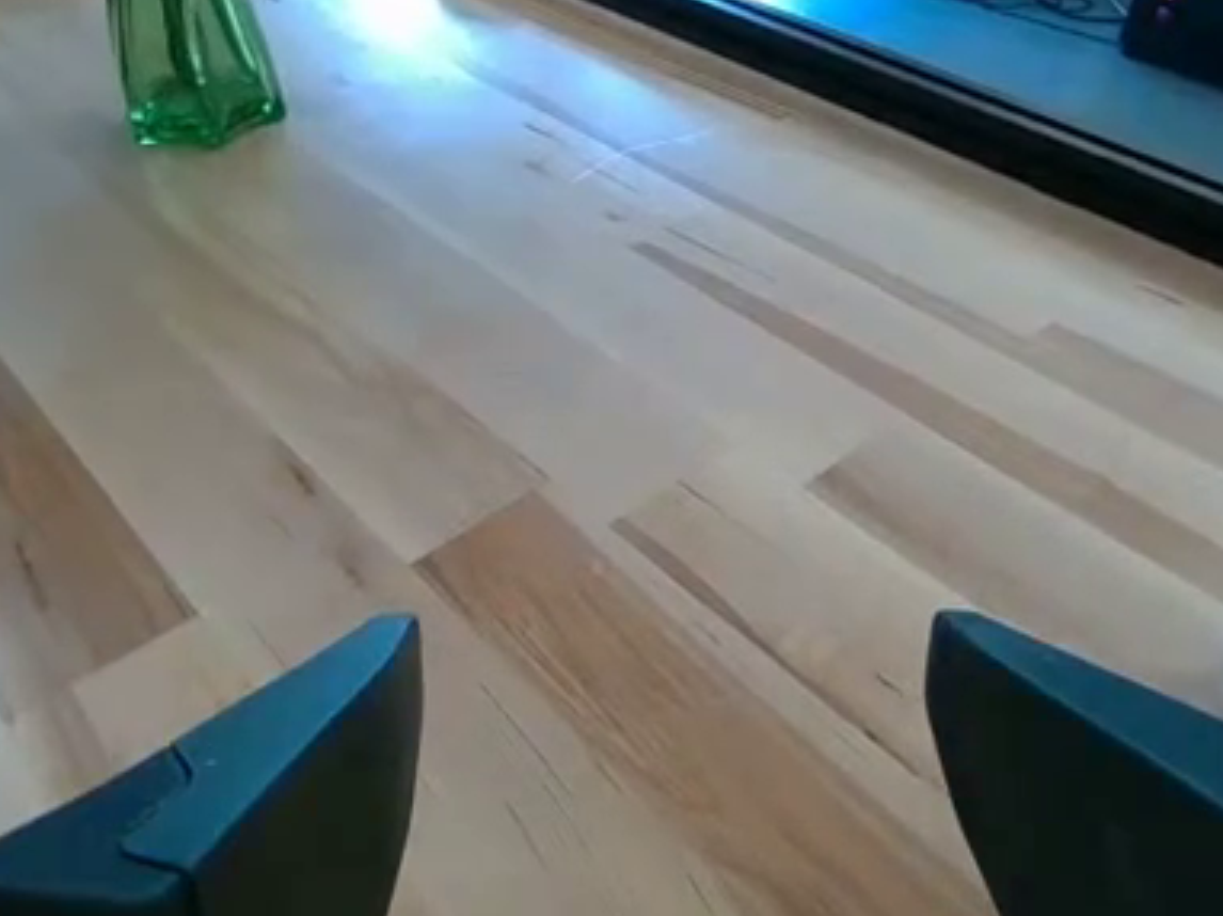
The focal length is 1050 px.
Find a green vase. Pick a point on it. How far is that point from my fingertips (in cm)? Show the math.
Where the fingertips would meet: at (696, 659), depth ≈ 10.9 cm
Green vase: at (200, 78), depth ≈ 39.9 cm
Forward = object depth - fingertip depth = 39.9 - 10.9 = 29.0 cm
Right of the fingertips ≈ -16.1 cm
Down from the fingertips ≈ -17.2 cm
Distance = √(forward² + right² + down²) = √(29.0² + (-16.1)² + (-17.2)²) = 37.4 cm
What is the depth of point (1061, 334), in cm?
31.8
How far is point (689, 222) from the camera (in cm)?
36.3
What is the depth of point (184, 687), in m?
0.223
